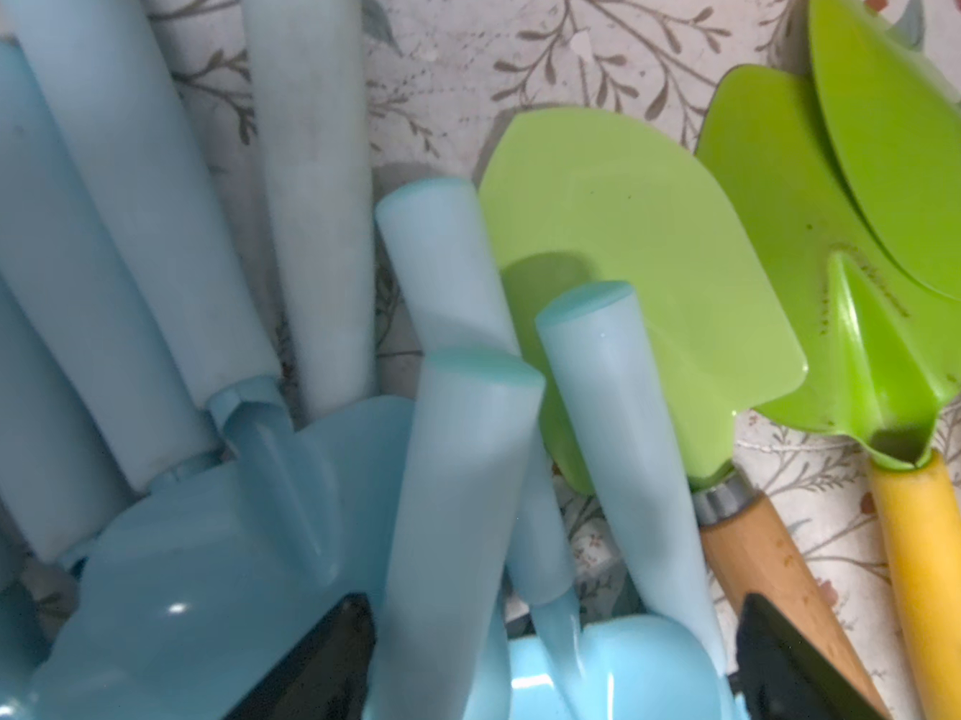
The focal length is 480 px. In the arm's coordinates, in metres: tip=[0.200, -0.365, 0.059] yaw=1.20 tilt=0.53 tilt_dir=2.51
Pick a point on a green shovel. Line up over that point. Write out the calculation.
Green shovel: at (947, 210)
Spot straight below the gripper: (535, 562)
Error right in the picture ≈ 0.104 m
Error up in the picture ≈ 0.083 m
Picture right, in the arm's axes = (cos(yaw), sin(yaw)) = (cos(1.20), sin(1.20)) = (0.362, 0.932)
Picture up, in the arm's axes = (-sin(yaw), cos(yaw)) = (-0.932, 0.362)
Move = error right * picture right + error up * picture up = 0.104 * (0.362, 0.932) + 0.083 * (-0.932, 0.362) = (-0.040, 0.127) m
New position = tip + move = (0.200, -0.365) + (-0.040, 0.127) = (0.160, -0.238) m
Distance to move = sqrt((-0.040)^2 + 0.127^2) = 0.133 m
Lined up already (within 0.02 m)? 0.133 >= 0.02, so no
